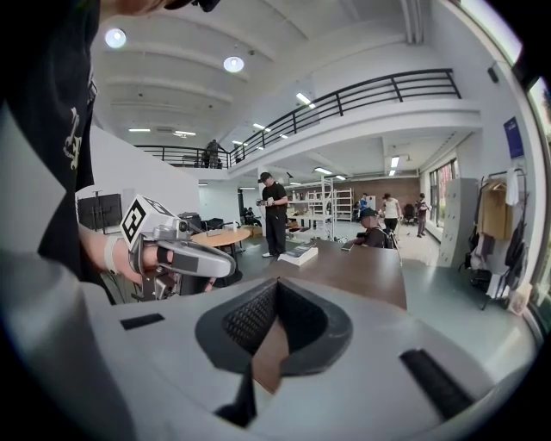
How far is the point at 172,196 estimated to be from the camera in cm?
290.1

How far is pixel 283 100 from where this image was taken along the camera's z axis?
438.2 cm

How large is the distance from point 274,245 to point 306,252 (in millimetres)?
1969

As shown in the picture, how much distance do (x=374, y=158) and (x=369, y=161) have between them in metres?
0.301

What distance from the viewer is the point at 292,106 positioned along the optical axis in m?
4.767

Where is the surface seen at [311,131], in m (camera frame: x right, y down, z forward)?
(0.748, -1.862, 2.542)

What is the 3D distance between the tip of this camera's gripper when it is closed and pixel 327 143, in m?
2.985

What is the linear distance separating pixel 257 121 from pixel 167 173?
526.2cm

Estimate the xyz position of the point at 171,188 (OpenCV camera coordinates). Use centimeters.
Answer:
(-284.9, -72.1, 287.8)

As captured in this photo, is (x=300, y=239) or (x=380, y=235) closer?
(x=380, y=235)

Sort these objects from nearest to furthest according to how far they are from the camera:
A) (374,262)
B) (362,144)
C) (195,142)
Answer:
(374,262)
(362,144)
(195,142)

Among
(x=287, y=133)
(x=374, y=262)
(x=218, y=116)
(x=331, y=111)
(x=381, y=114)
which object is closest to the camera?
(x=374, y=262)

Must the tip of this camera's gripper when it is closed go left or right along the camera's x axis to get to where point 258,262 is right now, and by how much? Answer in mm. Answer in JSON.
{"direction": "left", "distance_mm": 382}

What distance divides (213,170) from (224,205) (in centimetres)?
273.0

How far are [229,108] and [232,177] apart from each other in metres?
3.483

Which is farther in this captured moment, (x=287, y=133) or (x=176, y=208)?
(x=287, y=133)

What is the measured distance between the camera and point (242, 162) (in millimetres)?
4468

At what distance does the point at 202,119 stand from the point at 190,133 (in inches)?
55.67

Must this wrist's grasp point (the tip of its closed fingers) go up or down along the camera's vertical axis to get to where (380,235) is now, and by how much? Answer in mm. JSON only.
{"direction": "down", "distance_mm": 181}

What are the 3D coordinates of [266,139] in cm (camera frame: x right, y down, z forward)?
(-40.6, -274.0, 433.1)

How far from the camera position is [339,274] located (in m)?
0.682

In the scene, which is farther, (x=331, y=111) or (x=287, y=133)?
(x=287, y=133)

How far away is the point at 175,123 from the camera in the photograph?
5.089 metres

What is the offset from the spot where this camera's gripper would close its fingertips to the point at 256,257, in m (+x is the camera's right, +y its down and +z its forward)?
(-0.456, 0.895, 2.699)

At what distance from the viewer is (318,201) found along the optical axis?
297.1cm

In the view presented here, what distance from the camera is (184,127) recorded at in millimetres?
5684

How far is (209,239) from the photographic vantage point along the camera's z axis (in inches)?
66.55
